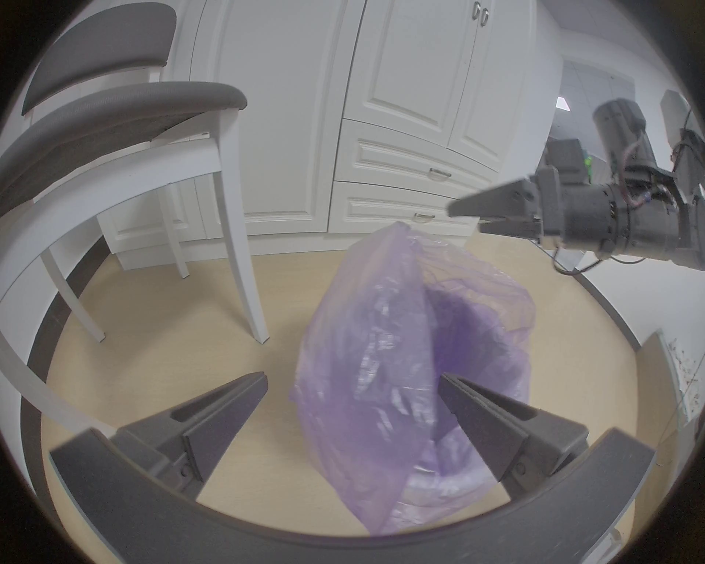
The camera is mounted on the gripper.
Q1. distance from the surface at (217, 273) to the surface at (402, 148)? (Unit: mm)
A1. 710

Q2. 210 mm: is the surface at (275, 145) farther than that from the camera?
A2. yes

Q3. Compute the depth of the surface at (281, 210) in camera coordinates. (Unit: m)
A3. 0.545

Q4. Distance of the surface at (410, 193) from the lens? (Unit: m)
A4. 0.643

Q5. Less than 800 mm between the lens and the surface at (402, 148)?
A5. yes

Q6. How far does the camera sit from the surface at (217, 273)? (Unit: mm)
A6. 529

